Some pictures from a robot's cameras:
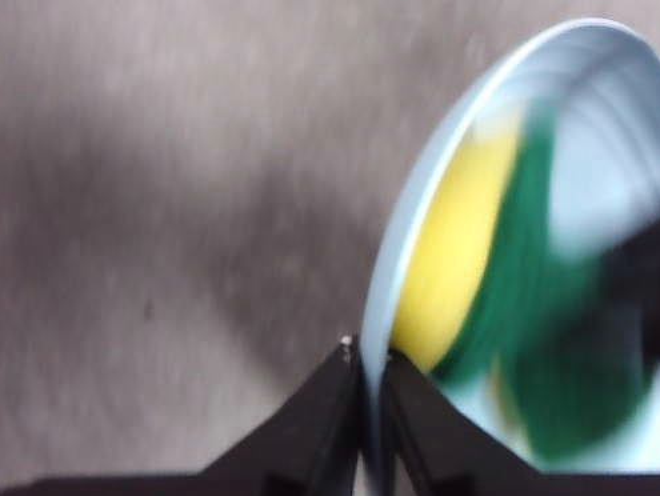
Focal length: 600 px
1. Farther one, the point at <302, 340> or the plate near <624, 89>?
the point at <302, 340>
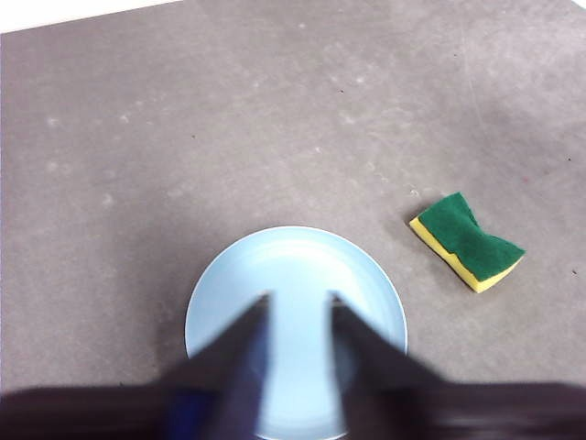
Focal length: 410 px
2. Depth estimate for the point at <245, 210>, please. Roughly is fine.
48 cm
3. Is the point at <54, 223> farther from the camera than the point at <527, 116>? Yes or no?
no
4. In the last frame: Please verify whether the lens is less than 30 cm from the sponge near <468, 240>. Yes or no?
no
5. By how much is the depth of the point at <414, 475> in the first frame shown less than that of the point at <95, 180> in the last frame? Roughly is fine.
39 cm
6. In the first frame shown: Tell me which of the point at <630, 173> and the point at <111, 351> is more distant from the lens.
the point at <111, 351>
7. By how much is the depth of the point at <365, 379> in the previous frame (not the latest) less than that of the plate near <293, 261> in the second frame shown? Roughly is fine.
32 cm
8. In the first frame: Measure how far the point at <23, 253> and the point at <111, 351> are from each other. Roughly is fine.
5 cm
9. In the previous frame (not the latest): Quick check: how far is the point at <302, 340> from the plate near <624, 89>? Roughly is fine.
17 cm
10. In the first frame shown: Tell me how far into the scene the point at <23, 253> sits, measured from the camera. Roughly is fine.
26 cm
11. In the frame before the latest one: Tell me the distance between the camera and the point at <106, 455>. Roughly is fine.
25 cm
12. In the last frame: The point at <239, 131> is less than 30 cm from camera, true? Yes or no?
no
